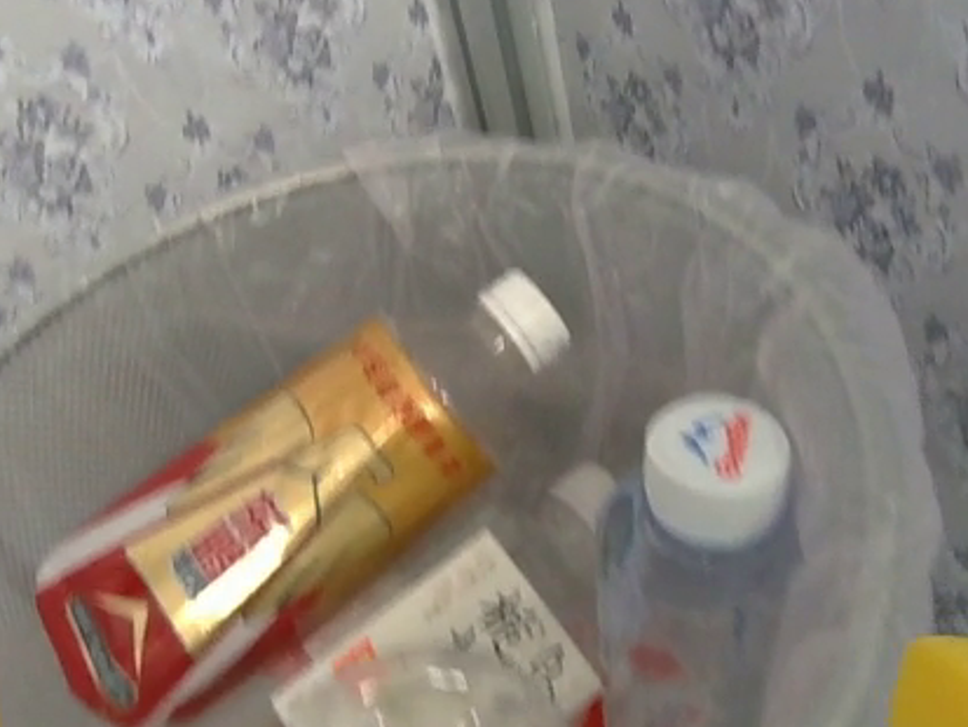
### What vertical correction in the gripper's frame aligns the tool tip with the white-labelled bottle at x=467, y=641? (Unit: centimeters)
down: 11.6

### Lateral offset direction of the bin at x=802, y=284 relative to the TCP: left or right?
right

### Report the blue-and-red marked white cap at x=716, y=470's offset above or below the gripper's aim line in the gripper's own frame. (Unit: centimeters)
down: 3.8

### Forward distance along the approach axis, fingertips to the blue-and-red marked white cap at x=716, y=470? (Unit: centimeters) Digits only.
9.9

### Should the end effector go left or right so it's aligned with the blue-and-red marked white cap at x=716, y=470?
right

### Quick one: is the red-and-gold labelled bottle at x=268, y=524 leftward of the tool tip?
Yep.

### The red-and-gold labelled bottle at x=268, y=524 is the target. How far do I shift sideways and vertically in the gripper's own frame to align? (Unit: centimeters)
left: 4.8, down: 9.0

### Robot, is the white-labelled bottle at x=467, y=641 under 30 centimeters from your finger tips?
Yep.

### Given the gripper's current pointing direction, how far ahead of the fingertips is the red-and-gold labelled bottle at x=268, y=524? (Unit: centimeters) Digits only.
15.0

